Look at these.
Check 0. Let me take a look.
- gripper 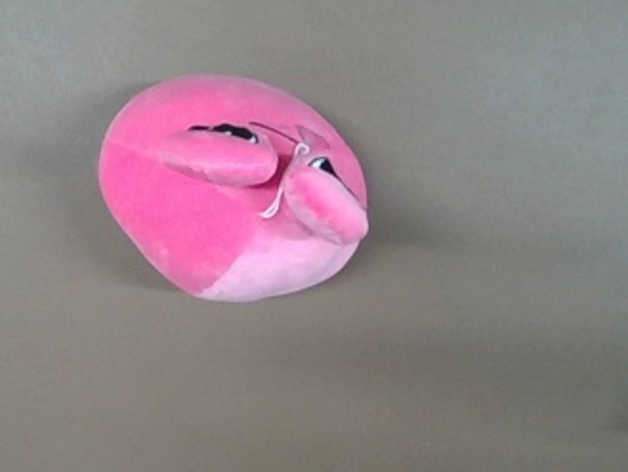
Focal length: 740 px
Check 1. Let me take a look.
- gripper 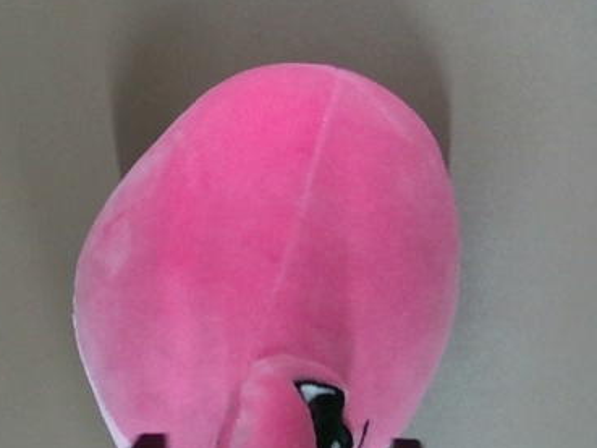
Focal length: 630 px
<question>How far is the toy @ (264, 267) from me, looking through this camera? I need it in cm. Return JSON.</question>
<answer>{"value_cm": 18.0}</answer>
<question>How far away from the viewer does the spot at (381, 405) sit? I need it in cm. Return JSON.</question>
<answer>{"value_cm": 19.3}</answer>
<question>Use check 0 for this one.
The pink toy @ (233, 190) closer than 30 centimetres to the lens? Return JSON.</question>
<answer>{"value": false}</answer>
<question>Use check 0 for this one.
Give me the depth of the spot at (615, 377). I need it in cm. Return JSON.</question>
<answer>{"value_cm": 64.1}</answer>
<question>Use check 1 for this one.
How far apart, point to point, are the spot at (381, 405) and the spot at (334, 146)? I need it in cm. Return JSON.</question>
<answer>{"value_cm": 8.3}</answer>
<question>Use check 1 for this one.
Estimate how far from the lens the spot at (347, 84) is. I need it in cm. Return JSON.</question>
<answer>{"value_cm": 21.9}</answer>
